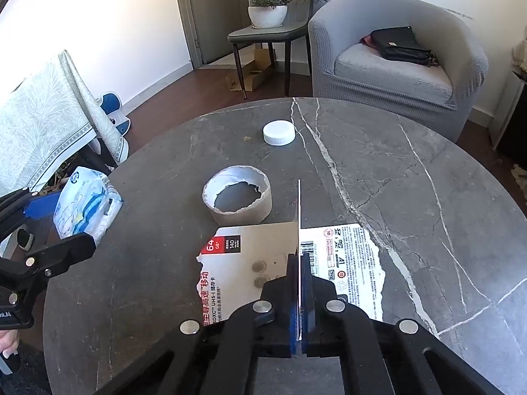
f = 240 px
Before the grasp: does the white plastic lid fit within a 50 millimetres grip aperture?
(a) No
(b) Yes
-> (b) Yes
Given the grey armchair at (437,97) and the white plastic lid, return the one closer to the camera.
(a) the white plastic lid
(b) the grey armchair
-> (a) the white plastic lid
